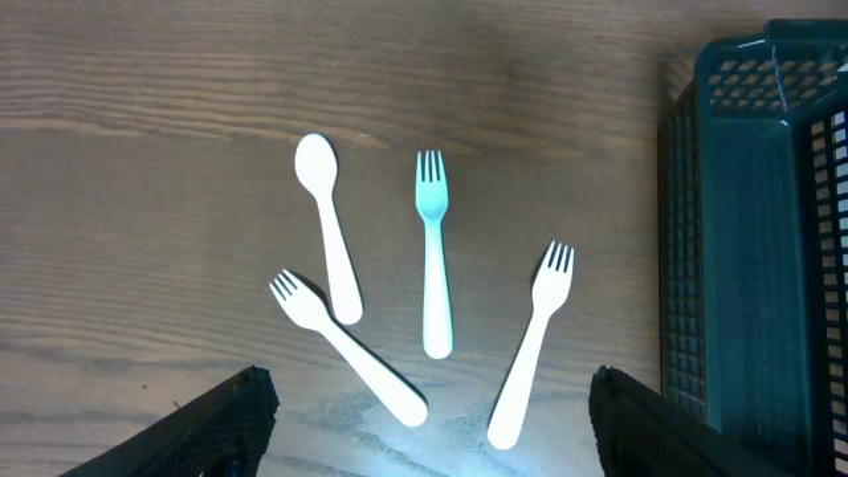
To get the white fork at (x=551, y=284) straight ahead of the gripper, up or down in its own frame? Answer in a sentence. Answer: For pointing at the white fork at (x=551, y=284), the required vertical shift in the gripper's frame is down.
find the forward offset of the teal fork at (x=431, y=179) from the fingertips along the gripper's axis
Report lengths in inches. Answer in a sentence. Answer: The forward offset of the teal fork at (x=431, y=179) from the gripper's fingertips along the gripper's axis is 10.2 inches.
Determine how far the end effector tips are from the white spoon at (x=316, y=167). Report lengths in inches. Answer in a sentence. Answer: From the fingertips, the distance to the white spoon at (x=316, y=167) comes to 11.4 inches.
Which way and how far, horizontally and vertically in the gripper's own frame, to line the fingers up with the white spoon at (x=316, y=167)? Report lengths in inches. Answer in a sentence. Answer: To line the gripper up with the white spoon at (x=316, y=167) in its own frame, it should move 3.6 inches left and 1.2 inches down.
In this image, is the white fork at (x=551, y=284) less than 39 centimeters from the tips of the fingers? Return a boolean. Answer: true
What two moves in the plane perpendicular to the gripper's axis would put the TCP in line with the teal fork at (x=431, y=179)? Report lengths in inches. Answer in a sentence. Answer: To center the teal fork at (x=431, y=179) on the tool axis, the gripper moves 0.1 inches right and 1.4 inches down.
